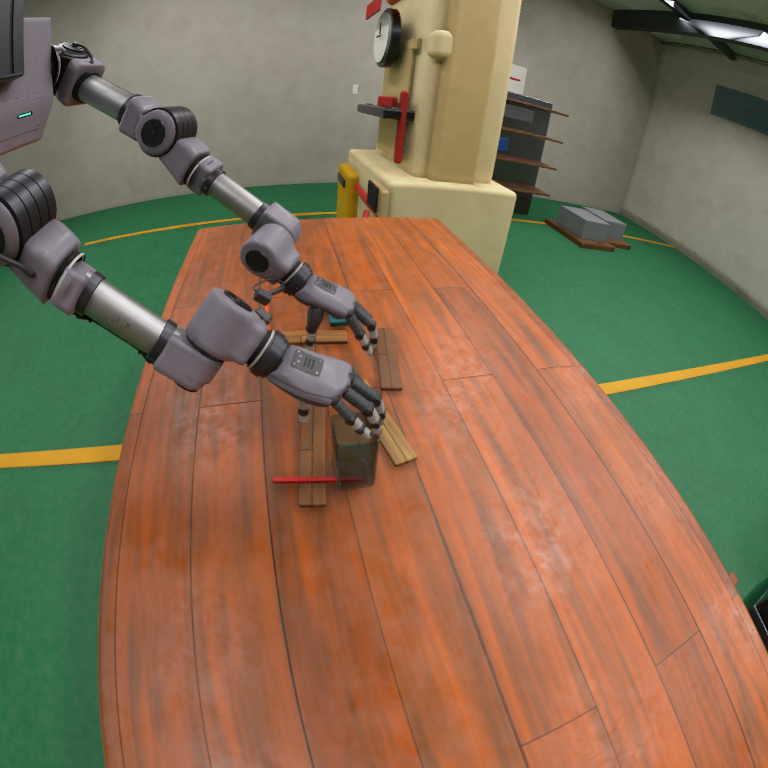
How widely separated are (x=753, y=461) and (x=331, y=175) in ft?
20.734

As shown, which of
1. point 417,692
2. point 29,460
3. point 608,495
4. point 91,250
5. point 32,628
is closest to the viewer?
point 417,692

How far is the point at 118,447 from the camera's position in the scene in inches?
63.22

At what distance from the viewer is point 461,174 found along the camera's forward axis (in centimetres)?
240.8

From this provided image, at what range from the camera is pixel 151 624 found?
437mm

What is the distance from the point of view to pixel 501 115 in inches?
87.43

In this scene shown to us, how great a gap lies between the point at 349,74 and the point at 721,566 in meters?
6.353

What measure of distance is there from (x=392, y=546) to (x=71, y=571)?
4.940 feet

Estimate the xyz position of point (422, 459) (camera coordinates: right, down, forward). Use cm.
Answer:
(7.4, 14.6, 73.6)

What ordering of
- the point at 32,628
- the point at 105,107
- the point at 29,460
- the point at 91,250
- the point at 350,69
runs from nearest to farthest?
1. the point at 105,107
2. the point at 32,628
3. the point at 29,460
4. the point at 91,250
5. the point at 350,69

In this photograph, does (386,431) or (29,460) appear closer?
(386,431)

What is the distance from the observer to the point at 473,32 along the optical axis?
169.3 cm

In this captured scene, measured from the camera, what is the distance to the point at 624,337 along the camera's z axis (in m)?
2.839

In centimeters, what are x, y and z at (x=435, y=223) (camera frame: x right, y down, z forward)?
(25.4, -79.2, 179.0)

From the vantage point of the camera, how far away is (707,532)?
1.481 m

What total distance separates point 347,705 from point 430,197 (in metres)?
2.641

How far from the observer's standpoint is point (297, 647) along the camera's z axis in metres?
0.457

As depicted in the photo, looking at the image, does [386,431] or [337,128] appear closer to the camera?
[386,431]

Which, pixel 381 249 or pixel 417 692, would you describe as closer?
pixel 417 692

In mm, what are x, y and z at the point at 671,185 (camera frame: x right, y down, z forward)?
(5757, -3975, 5535)

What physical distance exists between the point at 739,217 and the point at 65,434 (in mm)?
8955

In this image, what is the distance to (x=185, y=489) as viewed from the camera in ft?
2.059

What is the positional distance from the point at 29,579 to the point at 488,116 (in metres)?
3.740
